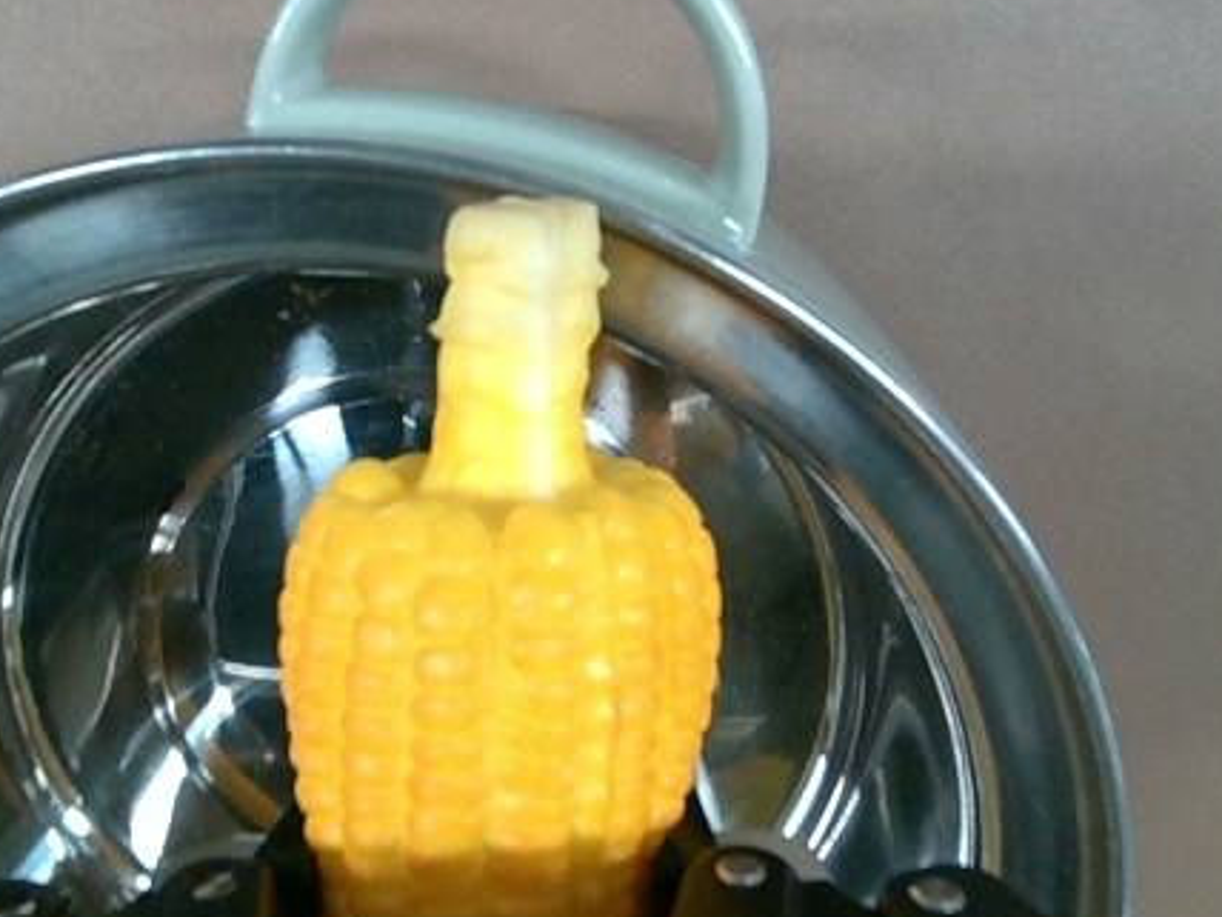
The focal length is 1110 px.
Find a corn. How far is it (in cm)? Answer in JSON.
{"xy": [501, 595], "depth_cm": 10.9}
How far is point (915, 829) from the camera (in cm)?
18.4
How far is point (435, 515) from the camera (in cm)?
11.3
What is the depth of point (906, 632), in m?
0.175
